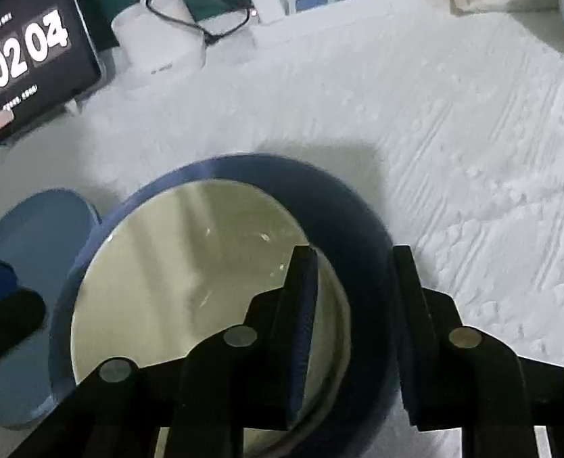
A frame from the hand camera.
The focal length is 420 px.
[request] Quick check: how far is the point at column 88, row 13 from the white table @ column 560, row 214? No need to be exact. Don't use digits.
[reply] Five hundred fifty millimetres
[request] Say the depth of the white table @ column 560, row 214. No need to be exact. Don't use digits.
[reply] Two hundred two millimetres
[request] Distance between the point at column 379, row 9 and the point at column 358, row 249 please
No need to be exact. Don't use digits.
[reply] Three hundred thirteen millimetres
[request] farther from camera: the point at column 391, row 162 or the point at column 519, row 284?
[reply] The point at column 391, row 162
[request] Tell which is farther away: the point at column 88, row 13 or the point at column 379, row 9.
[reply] The point at column 88, row 13
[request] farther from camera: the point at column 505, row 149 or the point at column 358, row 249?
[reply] The point at column 505, row 149
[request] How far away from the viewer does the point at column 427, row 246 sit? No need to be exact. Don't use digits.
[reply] Two hundred twenty-eight millimetres
